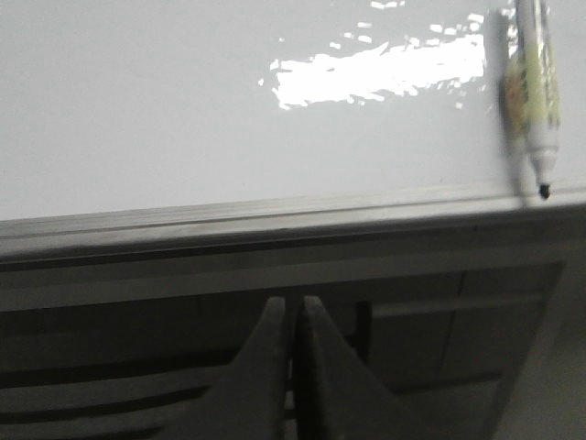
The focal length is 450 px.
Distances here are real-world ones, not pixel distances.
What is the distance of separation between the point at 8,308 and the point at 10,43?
0.508 ft

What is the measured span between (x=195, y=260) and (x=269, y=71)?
0.118m

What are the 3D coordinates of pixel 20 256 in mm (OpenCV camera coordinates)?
(-141, 28, 235)

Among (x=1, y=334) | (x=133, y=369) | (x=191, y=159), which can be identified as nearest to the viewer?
(x=191, y=159)

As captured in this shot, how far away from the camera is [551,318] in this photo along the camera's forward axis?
0.379 metres

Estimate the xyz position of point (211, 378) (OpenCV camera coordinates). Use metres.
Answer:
(-0.066, 0.143, 0.369)

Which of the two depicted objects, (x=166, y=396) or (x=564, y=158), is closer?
(x=564, y=158)

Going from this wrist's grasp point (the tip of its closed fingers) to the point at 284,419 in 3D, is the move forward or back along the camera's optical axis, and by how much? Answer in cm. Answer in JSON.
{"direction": "back", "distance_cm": 4.8}

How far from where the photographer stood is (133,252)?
0.792 feet

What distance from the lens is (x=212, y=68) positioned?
265 mm

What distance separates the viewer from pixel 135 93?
26.0cm

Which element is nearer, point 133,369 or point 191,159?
point 191,159

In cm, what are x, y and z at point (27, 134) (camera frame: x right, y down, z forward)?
(-14.7, -3.7, 25.1)

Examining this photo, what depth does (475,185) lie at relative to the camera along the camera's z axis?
0.257 meters

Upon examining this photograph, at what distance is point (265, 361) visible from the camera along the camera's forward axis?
0.081 metres

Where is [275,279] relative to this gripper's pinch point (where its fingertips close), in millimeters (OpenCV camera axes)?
(-11, 16, 171)

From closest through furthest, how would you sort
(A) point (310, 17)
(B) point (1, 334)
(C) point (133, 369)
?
(A) point (310, 17) < (B) point (1, 334) < (C) point (133, 369)

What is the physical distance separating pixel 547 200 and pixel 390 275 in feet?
0.349

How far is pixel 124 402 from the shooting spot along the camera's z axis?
1.220ft

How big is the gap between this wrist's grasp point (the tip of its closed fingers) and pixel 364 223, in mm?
137

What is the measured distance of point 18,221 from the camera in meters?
0.240

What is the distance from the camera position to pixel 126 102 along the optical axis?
258 mm

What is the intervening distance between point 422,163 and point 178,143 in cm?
13.9

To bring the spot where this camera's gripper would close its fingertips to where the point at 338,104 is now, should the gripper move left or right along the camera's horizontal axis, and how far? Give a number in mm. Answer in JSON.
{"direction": "right", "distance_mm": 26}

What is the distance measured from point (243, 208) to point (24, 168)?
120 mm

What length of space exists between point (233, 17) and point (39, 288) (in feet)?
0.631
